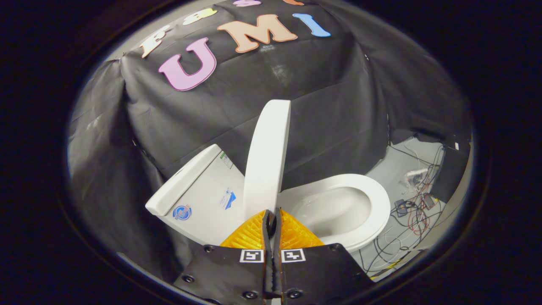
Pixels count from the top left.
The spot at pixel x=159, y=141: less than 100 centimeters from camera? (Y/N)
Y
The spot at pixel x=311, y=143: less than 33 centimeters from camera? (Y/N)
N
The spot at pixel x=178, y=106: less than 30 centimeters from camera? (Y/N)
N
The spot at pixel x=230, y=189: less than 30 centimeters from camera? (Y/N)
N
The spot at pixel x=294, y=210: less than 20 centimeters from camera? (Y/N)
N
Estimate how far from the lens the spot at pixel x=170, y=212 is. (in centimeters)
21.2 centimeters
